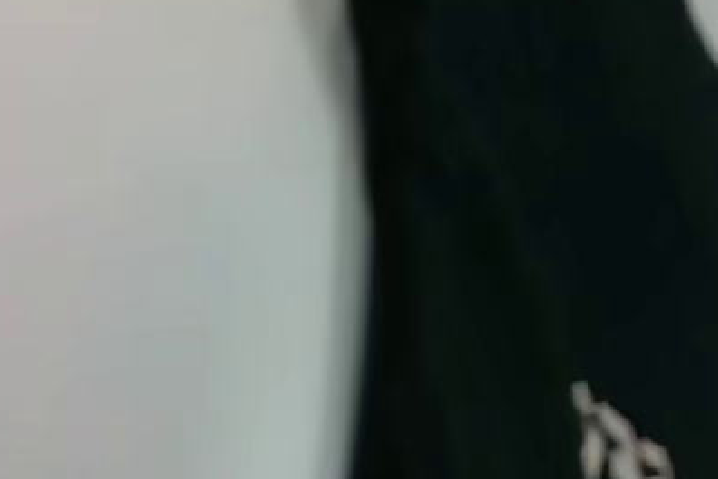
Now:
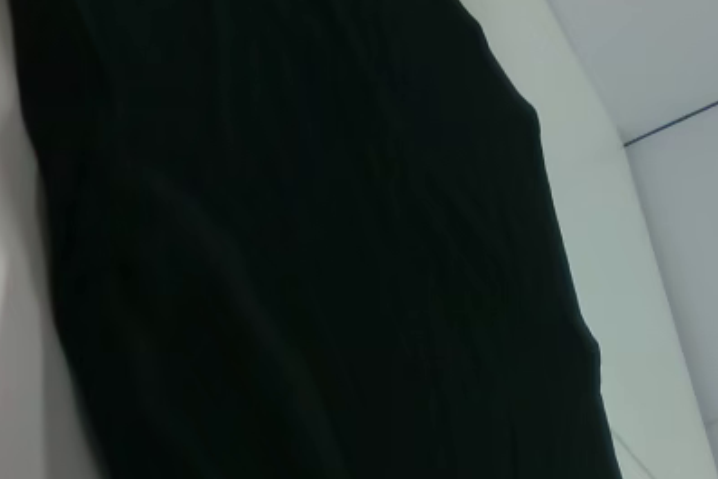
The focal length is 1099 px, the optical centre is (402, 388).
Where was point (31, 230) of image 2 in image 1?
[356, 112]
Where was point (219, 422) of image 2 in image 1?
[482, 287]
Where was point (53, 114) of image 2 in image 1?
[374, 21]
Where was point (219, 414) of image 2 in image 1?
[482, 281]
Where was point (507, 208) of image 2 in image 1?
[701, 163]
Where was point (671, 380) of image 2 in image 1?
out of view
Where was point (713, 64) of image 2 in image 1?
out of view
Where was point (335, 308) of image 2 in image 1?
[561, 220]
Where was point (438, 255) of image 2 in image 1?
[642, 193]
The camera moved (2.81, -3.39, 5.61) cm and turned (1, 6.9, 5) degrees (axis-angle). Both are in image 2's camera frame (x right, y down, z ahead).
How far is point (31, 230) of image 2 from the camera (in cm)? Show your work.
Match in image 1: (356, 112)
Lens distortion: small
With the camera's turn undone = (356, 112) rotated by (-1, -6.9, -5) degrees = (199, 140)
Disparity in x = 199 - 31 = 168 px
Pixels from centre = 199 - 402 = -203 px
Depth = (focal length * move right - pixels from centre * move ahead) / disparity = (1099 * 2.81 - (-203) * 5.61) / 168 = (3088.19 - (-1138.83)) / 168 = 4227.02 / 168 = 25.2 cm
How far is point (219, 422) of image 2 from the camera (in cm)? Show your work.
Match in image 1: (482, 287)
Lens distortion: small
With the camera's turn undone = (482, 287) rotated by (-1, -6.9, -5) degrees = (341, 306)
Disparity in x = 341 - 219 = 122 px
Pixels from centre = 341 - 402 = -61 px
Depth = (focal length * move right - pixels from centre * move ahead) / disparity = (1099 * 2.81 - (-61) * 5.61) / 122 = (3088.19 - (-342.21)) / 122 = 3430.4 / 122 = 28.1 cm
